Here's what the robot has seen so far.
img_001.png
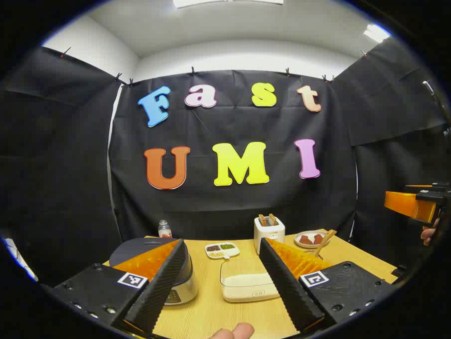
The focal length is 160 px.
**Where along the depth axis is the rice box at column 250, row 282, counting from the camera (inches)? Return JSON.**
{"answer_in": 15.0}

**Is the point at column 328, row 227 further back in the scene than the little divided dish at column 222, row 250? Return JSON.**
{"answer": true}

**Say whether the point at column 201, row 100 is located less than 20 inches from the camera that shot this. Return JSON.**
{"answer": false}

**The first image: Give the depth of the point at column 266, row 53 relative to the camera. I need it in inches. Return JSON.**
{"answer_in": 43.6}

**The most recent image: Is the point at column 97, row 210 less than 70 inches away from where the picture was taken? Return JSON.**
{"answer": true}

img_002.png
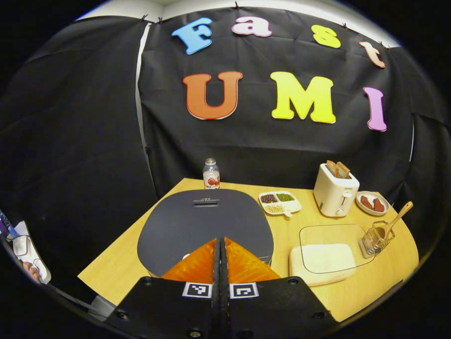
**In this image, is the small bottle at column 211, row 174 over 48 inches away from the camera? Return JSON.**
{"answer": false}

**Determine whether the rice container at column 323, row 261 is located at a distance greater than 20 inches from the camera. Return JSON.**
{"answer": false}

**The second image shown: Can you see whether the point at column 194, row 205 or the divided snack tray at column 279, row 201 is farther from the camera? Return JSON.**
{"answer": "divided snack tray at column 279, row 201"}

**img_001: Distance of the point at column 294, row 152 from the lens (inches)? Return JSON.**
{"answer_in": 37.5}

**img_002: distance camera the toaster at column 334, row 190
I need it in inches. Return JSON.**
{"answer_in": 16.9}

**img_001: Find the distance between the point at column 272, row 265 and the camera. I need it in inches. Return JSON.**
{"answer_in": 3.8}

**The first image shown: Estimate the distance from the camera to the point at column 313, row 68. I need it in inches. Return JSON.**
{"answer_in": 38.9}

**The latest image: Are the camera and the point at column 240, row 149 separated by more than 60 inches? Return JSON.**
{"answer": false}

